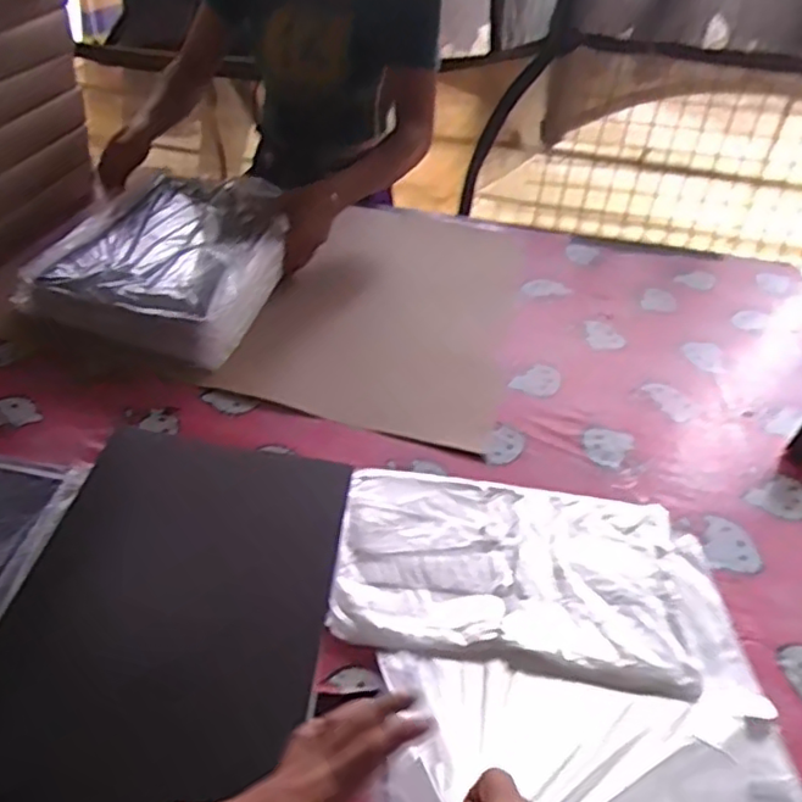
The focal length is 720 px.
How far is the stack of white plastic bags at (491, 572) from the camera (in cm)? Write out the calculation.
Opposite edges: (327, 603), (697, 660)
Actual span ≈ 36.0 cm
Span in pixels = √((697 - 327)² + (660 - 603)²) = 374 px
Depth = focal length · actual span / span in pixels = 720 · 36.0 / 374 = 69.3 cm
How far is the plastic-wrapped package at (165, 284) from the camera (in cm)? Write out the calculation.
Opposite edges: (17, 275), (282, 273)
Actual span ≈ 38.7 cm
Span in pixels = √((282 - 17)² + (275 - 273)²) = 265 px
Depth = focal length · actual span / span in pixels = 720 · 38.7 / 265 = 105.1 cm
